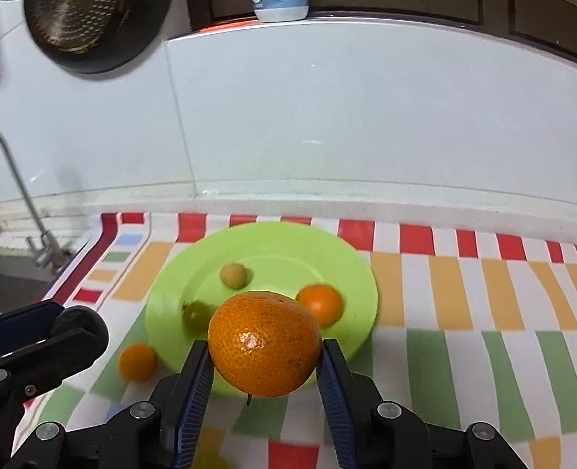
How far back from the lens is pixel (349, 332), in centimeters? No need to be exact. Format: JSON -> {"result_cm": 26}
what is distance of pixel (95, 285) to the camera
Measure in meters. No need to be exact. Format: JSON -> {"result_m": 0.35}
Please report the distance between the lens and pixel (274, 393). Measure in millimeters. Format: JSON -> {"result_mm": 101}
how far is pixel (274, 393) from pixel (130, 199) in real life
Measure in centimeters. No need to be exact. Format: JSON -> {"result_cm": 41}
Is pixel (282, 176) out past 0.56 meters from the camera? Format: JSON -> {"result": false}
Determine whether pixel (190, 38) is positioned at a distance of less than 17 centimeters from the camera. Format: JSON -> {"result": false}
